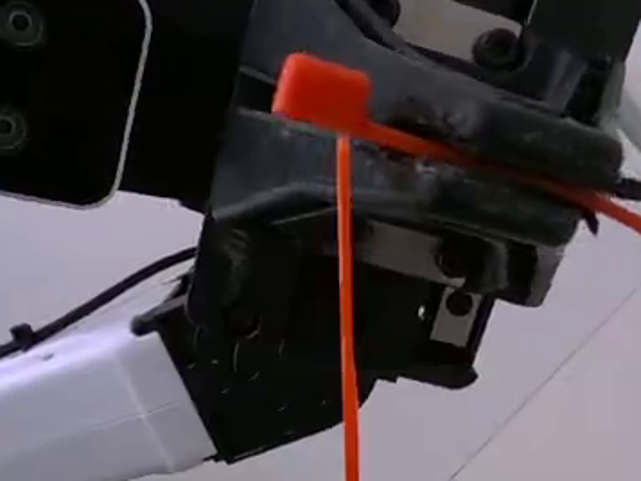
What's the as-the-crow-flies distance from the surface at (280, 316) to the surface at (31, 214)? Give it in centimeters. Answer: 68.9 cm
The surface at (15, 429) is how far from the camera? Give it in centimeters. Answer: 23.3 cm
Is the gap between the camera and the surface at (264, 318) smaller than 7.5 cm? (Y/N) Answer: N
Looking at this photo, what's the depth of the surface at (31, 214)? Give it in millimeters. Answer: 764 mm
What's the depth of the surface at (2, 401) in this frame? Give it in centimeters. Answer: 23.3 cm
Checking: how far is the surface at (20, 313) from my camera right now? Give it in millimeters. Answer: 770 mm
